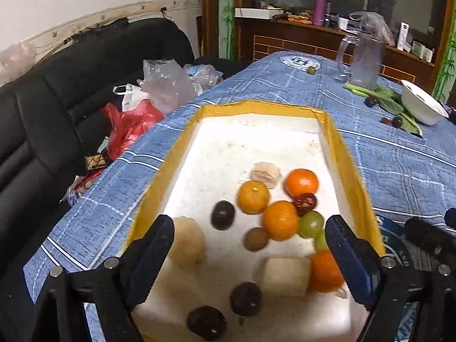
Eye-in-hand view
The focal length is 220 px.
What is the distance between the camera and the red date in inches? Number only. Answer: 7.8
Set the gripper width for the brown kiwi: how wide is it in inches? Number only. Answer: 0.9
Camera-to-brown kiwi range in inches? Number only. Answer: 6.8
